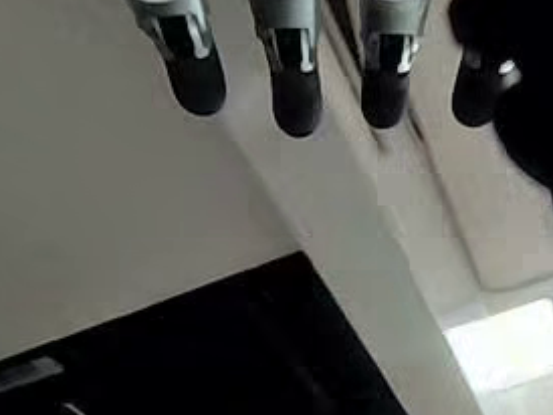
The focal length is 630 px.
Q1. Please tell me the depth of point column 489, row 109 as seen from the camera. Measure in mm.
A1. It's roughly 121 mm from the lens.

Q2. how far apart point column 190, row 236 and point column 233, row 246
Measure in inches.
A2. I get 0.8 in.

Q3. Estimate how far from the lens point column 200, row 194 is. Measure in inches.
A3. I'd say 11.5 in.

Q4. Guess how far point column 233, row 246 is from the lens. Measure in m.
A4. The camera is 0.311 m from point column 233, row 246.

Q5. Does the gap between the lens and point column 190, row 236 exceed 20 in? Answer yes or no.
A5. no

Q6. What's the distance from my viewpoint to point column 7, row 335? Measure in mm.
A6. Point column 7, row 335 sits about 355 mm away.

